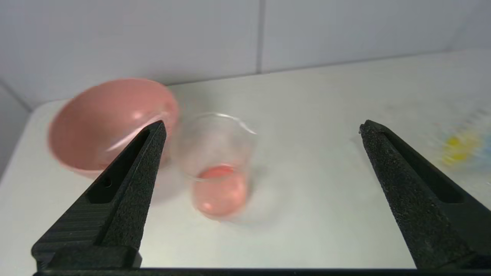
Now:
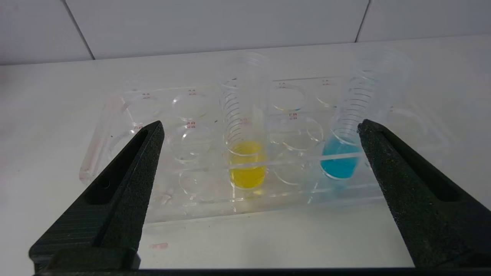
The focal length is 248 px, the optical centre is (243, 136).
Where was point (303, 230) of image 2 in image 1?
[484, 182]
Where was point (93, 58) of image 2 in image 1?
[258, 72]
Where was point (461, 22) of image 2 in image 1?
out of view
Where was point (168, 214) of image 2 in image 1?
hidden
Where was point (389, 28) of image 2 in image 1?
[478, 34]
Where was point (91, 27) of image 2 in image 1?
[270, 49]
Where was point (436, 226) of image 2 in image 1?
on the gripper
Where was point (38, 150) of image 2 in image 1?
[279, 146]
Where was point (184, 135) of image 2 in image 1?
hidden
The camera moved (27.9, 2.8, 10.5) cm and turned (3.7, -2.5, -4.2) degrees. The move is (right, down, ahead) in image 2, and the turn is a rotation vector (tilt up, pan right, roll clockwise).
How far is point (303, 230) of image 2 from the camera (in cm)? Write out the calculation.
Match in image 1: (484, 182)
Lens distortion: small
Corrected for the turn = (484, 182) rotated by (-3.7, 2.5, 4.2) degrees = (505, 220)
Shift in x = 505 - 303 = 202 px
Pixels from centre = 505 - 243 = 262 px
Depth = (focal length × move right - pixels from centre × move ahead) / shift = (248 × 27.9 - 262 × 10.5) / 202 = (6919.2 - 2751) / 202 = 4168.2 / 202 = 20.6 cm
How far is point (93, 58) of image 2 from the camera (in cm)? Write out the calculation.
Match in image 1: (258, 72)
Lens distortion: small
Corrected for the turn = (258, 72) rotated by (-3.7, 2.5, 4.2) degrees = (273, 90)
Shift in x = 273 - 93 = 180 px
Pixels from centre = 273 - 243 = 30 px
Depth = (focal length × move right - pixels from centre × move ahead) / shift = (248 × 27.9 - 30 × 10.5) / 180 = (6919.2 - 315) / 180 = 6604.2 / 180 = 36.7 cm
